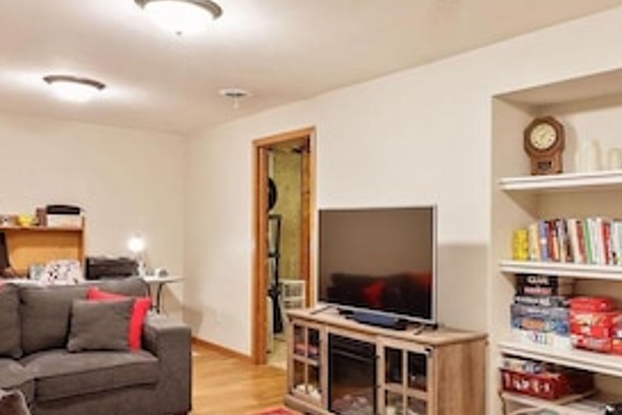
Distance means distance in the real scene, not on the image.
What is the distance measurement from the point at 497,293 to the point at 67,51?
115 inches

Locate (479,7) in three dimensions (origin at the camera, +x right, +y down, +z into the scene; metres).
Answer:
(0.81, -0.93, 2.91)

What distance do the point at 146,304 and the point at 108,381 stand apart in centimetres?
62

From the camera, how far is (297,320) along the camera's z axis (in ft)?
13.8

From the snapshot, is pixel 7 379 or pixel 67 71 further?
pixel 67 71

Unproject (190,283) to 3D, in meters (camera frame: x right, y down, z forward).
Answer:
(-1.23, 0.85, 6.87)

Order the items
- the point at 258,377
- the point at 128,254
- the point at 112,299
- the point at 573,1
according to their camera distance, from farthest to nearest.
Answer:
the point at 128,254 → the point at 258,377 → the point at 112,299 → the point at 573,1

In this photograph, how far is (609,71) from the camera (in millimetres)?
2837

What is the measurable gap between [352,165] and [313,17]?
1473 mm

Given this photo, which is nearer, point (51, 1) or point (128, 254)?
point (51, 1)

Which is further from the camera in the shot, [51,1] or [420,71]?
[420,71]

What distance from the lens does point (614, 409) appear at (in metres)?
2.77

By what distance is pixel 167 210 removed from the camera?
6.96 m

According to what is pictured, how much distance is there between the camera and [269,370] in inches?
214

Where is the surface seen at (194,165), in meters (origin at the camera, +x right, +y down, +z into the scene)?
(-1.16, -0.41, 6.89)

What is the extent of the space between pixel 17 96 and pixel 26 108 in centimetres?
50

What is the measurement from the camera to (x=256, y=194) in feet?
18.9

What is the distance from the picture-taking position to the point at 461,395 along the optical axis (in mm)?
3181

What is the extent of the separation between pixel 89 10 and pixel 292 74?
4.60 feet

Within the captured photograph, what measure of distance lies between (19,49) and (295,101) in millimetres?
1934

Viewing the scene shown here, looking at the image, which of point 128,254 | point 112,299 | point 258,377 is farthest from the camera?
point 128,254

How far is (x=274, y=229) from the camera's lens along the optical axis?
24.2 feet

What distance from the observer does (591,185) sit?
3.00m
